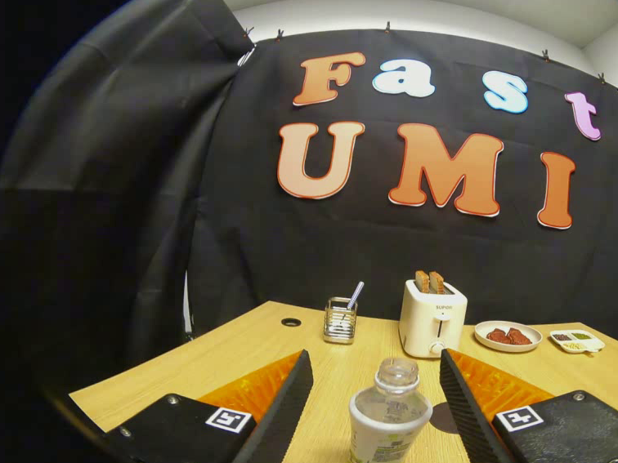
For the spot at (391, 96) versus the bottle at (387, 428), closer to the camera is the bottle at (387, 428).
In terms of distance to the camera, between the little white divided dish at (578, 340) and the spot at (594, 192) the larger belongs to the spot at (594, 192).
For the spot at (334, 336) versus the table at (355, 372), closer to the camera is the table at (355, 372).
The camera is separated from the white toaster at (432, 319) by 41.2 cm.
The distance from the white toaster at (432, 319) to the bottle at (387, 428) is 34.5 cm.
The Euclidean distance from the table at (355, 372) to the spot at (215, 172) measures 87.9 cm.
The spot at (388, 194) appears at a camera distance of 72.2 cm.
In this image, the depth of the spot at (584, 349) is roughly 28.5 cm.
